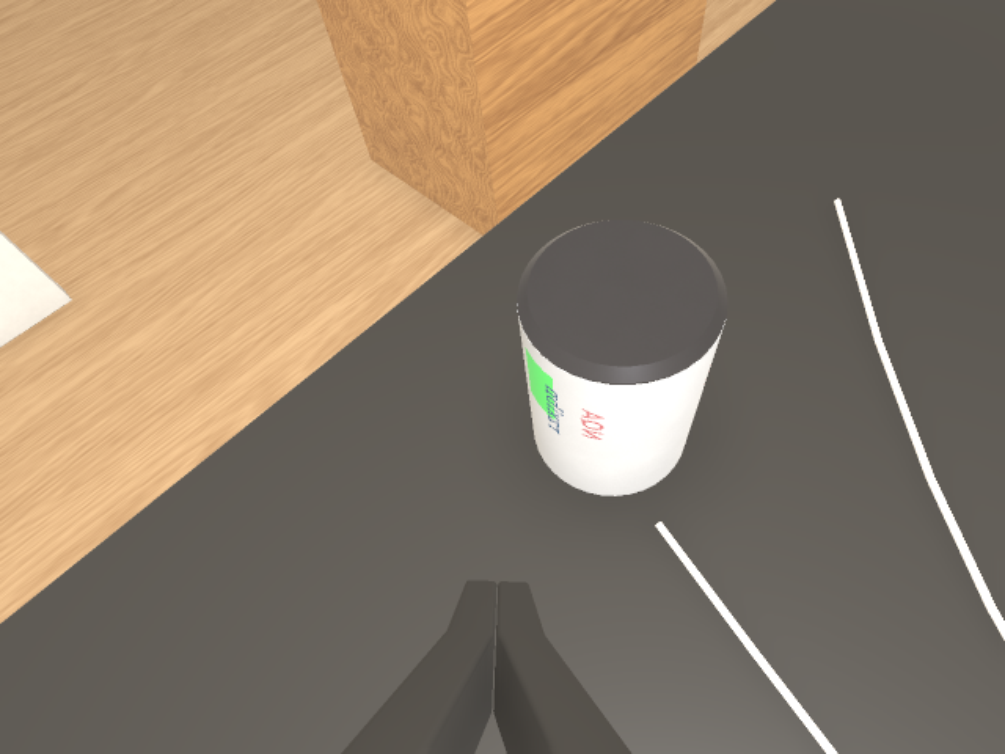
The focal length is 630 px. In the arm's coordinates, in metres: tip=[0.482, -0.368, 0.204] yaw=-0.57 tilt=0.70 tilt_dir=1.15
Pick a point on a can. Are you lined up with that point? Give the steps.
Can: at (617, 351)
Where the gripper would land if lowered straight down: (541, 700)
Error right in the image ~ 0.030 m
Error up in the image ~ 0.095 m
Image right, in the arm's axes = (cos(yaw), sin(yaw)) = (cos(-0.57), sin(-0.57)) = (0.842, -0.540)
Image up, in the arm's axes = (-sin(yaw), cos(yaw)) = (0.540, 0.842)
Move = error right * image right + error up * image up = 0.030 * (0.842, -0.540) + 0.095 * (0.540, 0.842) = (0.077, 0.064) m
New position = tip + move = (0.482, -0.368) + (0.077, 0.064) = (0.559, -0.304) m
Distance to move = sqrt(0.077**2 + 0.064**2) = 0.100 m
Lined up (within 0.02 m)? 0.100 >= 0.02, so no
